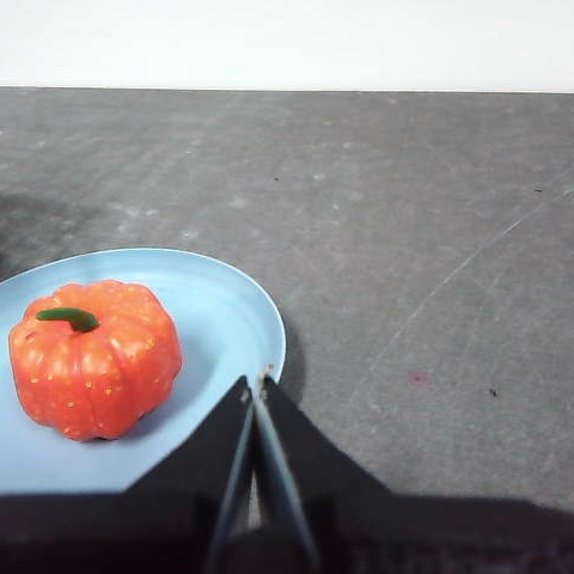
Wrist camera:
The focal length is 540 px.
Edge to edge, how wide is the orange pumpkin? Give it in cm. Leave out the unit. -> 7.5
